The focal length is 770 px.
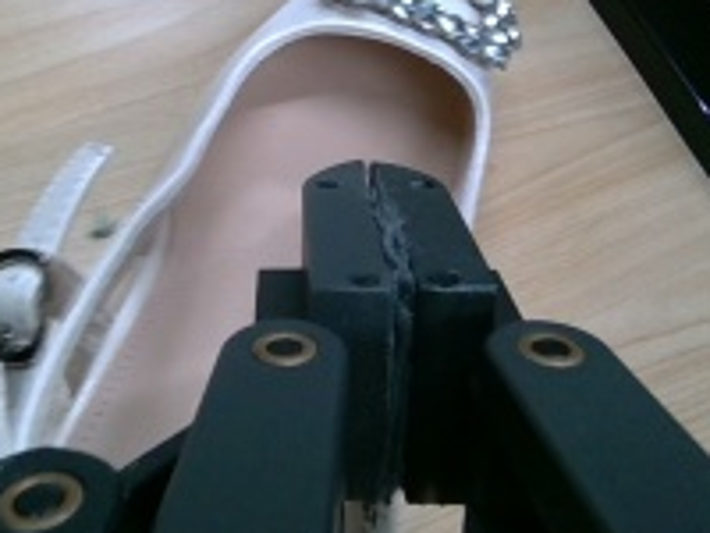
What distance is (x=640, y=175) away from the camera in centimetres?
26.1

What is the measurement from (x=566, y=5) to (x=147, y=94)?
15.9 cm

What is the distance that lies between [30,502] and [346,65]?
7.07 inches

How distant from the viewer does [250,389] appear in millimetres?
68

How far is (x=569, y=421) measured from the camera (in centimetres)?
6.7

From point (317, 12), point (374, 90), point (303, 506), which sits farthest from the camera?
point (374, 90)

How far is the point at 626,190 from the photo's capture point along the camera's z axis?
25.7cm

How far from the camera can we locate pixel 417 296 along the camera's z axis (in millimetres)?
83

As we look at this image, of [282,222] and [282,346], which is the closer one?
[282,346]

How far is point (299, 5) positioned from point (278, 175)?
48mm

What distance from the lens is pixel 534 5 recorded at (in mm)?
278

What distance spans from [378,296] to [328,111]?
15.0cm

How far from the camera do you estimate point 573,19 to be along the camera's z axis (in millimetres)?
281

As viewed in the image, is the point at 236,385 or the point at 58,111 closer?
the point at 236,385

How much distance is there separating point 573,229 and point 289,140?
93 millimetres

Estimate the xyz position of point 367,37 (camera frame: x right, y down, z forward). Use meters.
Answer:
(0.003, -0.062, 0.205)

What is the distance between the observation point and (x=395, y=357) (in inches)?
3.30

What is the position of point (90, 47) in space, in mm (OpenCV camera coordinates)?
(-78, -64, 217)

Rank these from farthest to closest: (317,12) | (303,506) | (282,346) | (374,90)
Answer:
1. (374,90)
2. (317,12)
3. (282,346)
4. (303,506)

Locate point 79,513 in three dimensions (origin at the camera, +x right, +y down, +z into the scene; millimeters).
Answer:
(-20, 18, 56)

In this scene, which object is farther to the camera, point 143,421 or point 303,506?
point 143,421

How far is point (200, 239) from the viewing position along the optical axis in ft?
0.662
